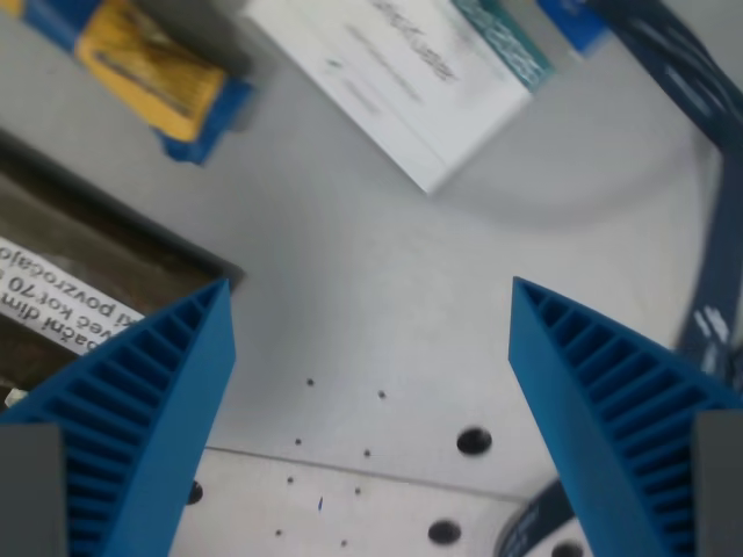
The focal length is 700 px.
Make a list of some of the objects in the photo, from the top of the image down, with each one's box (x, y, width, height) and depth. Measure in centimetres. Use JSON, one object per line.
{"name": "yellow blue candy wrapper", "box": [0, 0, 252, 165], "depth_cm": 25.9}
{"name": "white cardboard box", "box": [246, 0, 285, 193], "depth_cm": 28.3}
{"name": "dark blue lanyard", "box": [586, 0, 157, 390], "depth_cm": 28.2}
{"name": "blue plastic object", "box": [538, 0, 69, 55], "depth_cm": 27.6}

